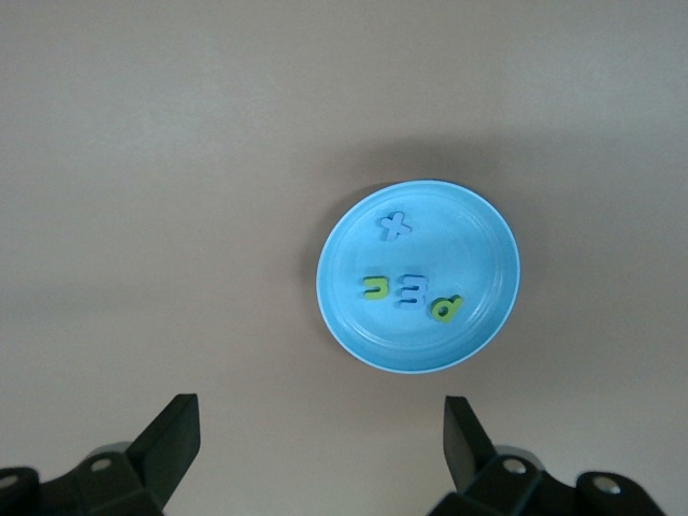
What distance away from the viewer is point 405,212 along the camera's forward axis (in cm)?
40.9

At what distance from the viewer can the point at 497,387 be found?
0.478 m

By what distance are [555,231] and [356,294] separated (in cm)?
21.5

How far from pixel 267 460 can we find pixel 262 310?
0.638 ft

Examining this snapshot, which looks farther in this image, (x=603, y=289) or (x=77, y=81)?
(x=603, y=289)

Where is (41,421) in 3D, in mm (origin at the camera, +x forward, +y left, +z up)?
(462, 342, -178)

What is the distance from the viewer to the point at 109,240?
40.6 centimetres

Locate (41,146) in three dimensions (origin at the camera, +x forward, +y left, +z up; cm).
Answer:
(37.8, 28.0, 10.6)

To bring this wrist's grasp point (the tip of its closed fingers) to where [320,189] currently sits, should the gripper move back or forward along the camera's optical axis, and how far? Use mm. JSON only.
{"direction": "forward", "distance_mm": 239}

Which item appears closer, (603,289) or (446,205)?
(446,205)

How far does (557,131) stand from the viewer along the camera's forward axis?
1.306 ft

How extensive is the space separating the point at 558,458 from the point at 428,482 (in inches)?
6.46

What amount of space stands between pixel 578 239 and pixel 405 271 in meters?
0.184

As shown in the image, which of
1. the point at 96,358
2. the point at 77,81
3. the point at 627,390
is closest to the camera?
the point at 77,81

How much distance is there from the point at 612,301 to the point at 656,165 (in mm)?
147

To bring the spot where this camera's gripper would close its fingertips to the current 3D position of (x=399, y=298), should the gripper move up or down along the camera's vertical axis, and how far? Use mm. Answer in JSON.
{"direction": "up", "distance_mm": 25}

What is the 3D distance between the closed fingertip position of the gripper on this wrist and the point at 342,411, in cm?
33.2

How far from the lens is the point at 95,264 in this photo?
0.413 m

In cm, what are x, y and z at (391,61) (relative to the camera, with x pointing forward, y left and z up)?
(37.3, -4.0, 18.1)

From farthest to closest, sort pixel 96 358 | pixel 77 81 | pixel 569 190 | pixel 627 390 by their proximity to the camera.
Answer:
pixel 627 390 > pixel 96 358 > pixel 569 190 > pixel 77 81

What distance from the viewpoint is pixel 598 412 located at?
0.495m

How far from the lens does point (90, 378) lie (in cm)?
44.9

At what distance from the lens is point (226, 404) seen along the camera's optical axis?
467 mm

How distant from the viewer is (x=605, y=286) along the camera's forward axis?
0.448 meters

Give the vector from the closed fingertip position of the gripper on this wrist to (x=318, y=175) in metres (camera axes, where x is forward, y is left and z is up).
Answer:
(0.235, 0.017, 0.145)

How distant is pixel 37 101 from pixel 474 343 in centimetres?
47.2
